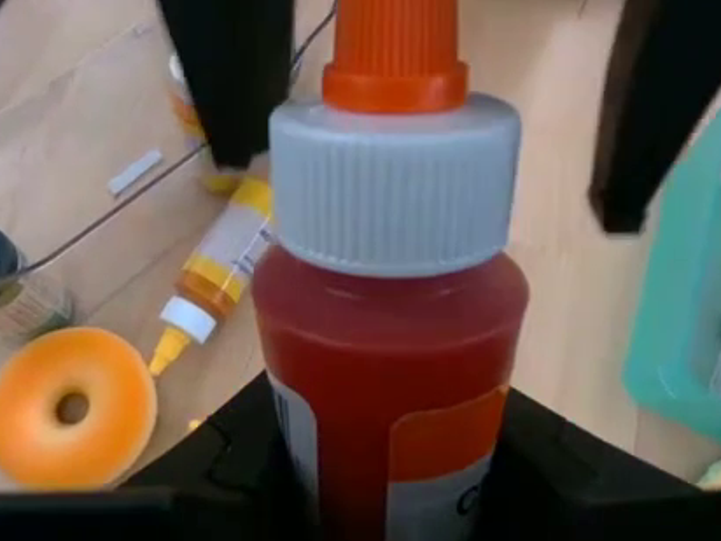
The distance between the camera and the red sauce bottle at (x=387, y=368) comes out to 2 in.
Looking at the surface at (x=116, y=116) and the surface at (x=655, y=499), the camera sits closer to the surface at (x=655, y=499).
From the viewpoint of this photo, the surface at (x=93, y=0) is 16 in away.
